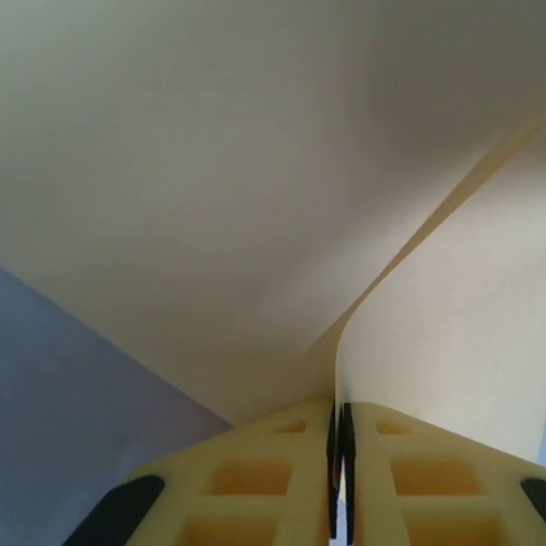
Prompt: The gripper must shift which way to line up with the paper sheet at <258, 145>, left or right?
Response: Left, judging by the image.

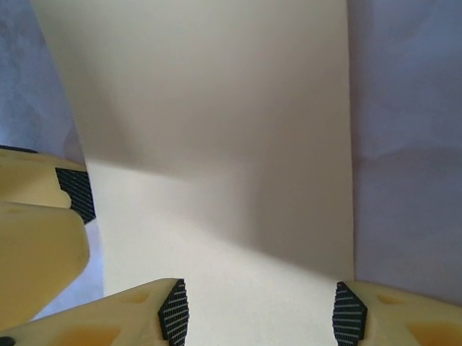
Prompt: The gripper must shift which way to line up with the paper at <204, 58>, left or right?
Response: Left, judging by the image.

